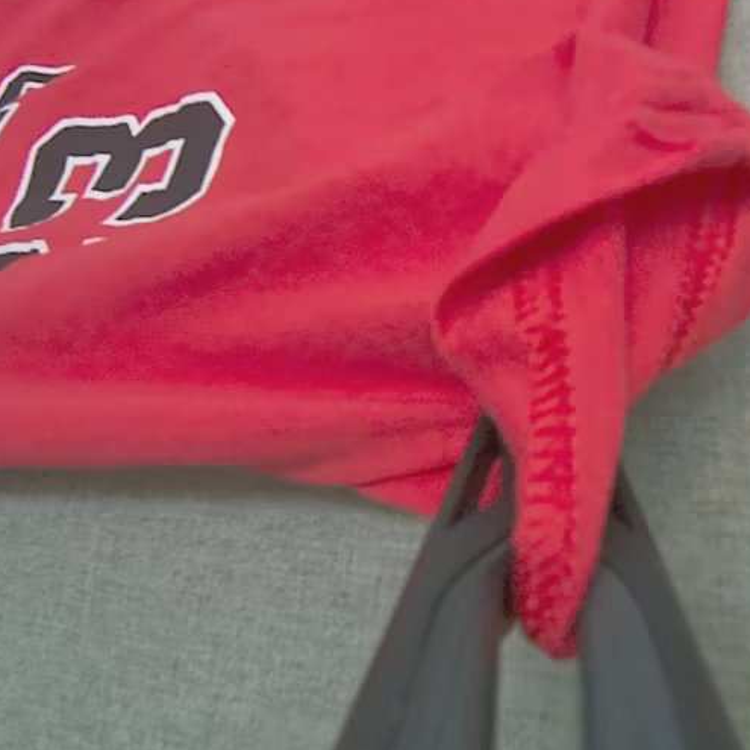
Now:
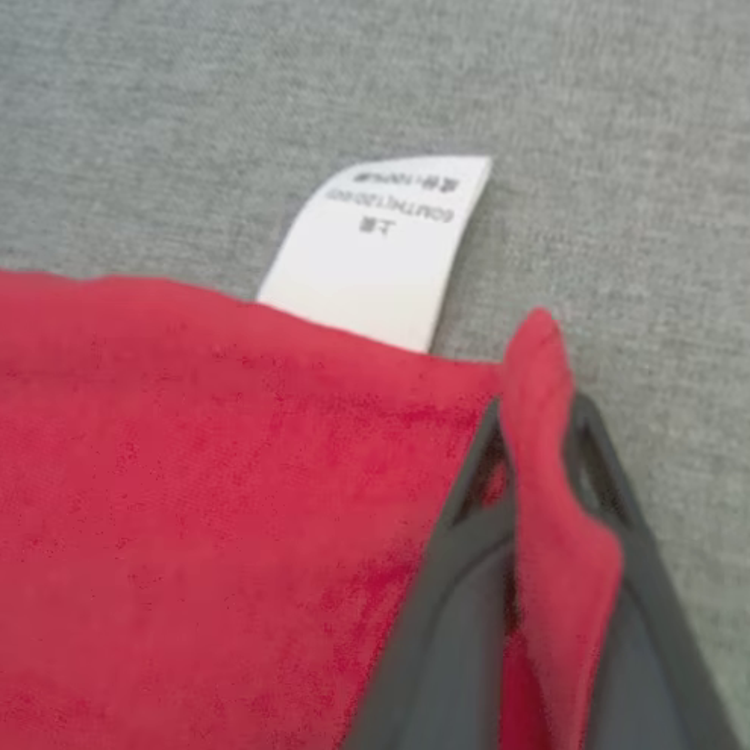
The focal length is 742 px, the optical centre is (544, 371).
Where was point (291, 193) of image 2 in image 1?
out of view
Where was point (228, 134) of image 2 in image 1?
out of view
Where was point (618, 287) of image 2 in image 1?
out of view
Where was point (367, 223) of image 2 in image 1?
out of view
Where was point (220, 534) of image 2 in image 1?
out of view
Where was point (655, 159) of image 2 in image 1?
out of view
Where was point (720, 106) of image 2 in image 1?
out of view
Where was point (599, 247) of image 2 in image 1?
out of view
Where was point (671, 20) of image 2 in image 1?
out of view
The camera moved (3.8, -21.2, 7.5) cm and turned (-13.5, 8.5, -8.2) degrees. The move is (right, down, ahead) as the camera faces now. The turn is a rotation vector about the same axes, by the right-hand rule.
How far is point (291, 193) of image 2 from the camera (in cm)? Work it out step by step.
Match in image 1: out of view, so can't triangulate
Depth by eye ≈ 12.0 cm
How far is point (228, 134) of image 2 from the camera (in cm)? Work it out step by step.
Match in image 1: out of view, so can't triangulate
Depth by eye ≈ 12.6 cm
